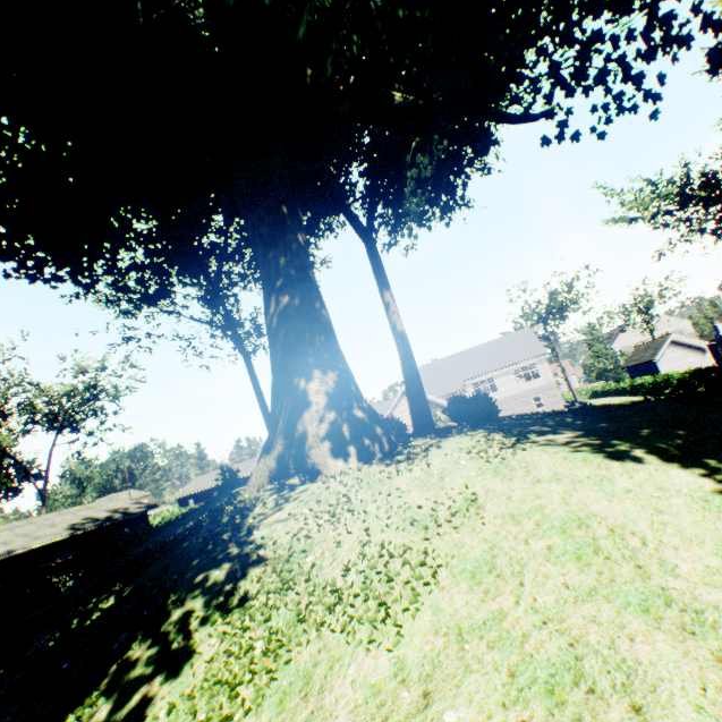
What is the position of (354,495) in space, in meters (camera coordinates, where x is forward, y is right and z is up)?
(7.42, -0.14, -2.76)

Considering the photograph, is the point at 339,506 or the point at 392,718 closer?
the point at 392,718

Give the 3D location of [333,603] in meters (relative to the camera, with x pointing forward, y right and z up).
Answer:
(4.50, -0.34, -3.00)

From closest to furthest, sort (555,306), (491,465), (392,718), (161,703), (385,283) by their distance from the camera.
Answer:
(392,718)
(161,703)
(491,465)
(385,283)
(555,306)

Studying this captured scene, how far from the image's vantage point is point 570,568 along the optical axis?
4090 mm

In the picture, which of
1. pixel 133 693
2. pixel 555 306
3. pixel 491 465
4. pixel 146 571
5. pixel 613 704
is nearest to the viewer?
pixel 613 704

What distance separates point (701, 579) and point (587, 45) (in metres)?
13.5

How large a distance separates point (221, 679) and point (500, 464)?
17.6 ft

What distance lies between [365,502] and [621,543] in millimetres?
4049

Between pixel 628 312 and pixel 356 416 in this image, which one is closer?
pixel 356 416

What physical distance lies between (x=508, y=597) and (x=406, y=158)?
1370 cm

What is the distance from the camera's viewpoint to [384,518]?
20.4 feet

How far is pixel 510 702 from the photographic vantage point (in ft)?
9.17

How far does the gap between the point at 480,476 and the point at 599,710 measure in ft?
13.7

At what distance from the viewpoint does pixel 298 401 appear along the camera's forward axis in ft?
31.9

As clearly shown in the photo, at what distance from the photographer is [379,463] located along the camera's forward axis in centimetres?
896

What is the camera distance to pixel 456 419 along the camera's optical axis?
1554cm

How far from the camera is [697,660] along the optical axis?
8.92 ft

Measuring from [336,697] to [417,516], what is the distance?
9.61 feet

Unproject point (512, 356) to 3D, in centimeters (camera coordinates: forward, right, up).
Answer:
(4515, 1890, 59)

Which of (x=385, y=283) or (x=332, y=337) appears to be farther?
(x=385, y=283)

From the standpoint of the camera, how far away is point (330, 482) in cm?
843

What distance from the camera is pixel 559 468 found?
246 inches
